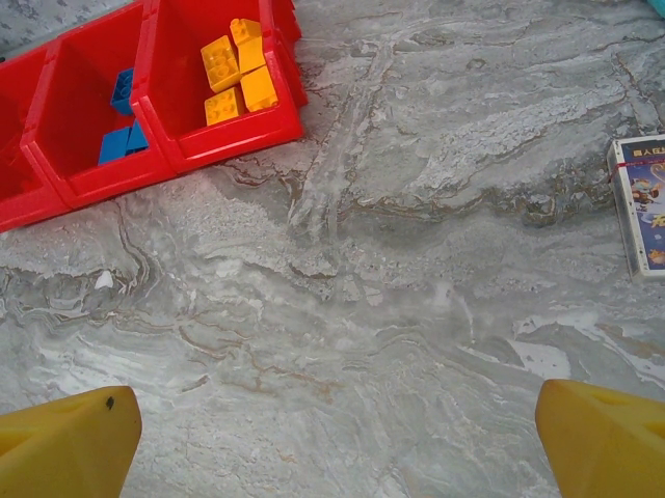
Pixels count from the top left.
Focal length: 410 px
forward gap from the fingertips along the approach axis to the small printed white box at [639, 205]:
0.15 metres
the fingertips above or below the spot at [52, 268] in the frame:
below
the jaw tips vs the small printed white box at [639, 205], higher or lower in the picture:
lower
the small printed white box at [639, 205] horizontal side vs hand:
right
